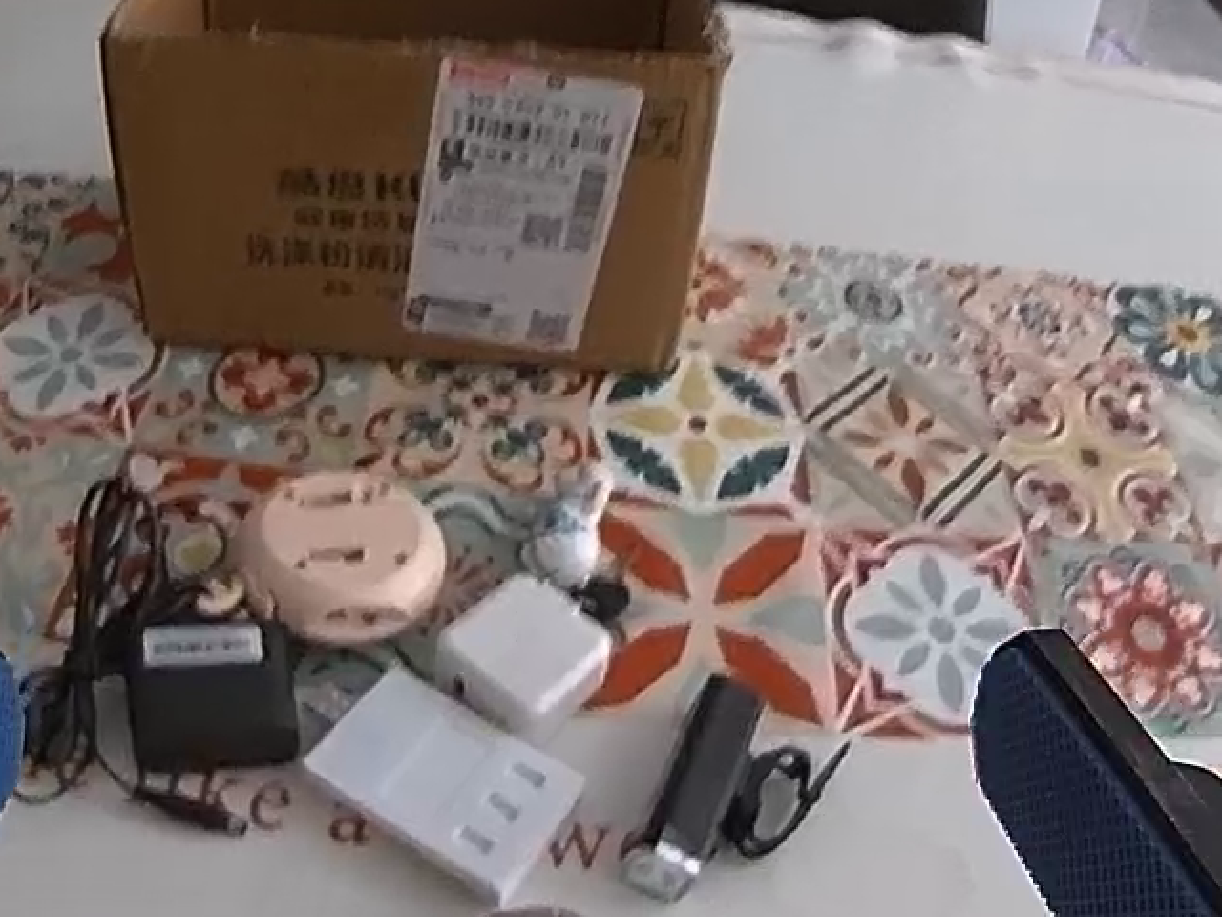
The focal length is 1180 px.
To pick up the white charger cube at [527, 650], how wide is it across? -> About 4.7 cm.
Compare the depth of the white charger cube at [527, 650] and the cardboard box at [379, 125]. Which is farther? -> The cardboard box.
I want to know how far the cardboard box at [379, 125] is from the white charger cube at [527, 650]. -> About 19.7 cm.
